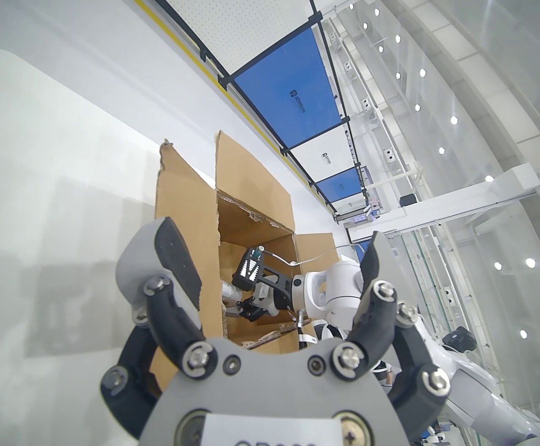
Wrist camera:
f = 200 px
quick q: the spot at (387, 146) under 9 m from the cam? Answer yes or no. Yes.
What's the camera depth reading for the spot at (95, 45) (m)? 0.99 m.
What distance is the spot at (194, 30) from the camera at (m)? 1.71 m.
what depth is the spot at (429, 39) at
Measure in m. 4.45 m.
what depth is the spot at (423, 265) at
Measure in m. 6.03 m.
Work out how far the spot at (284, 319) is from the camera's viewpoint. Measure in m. 0.50 m.
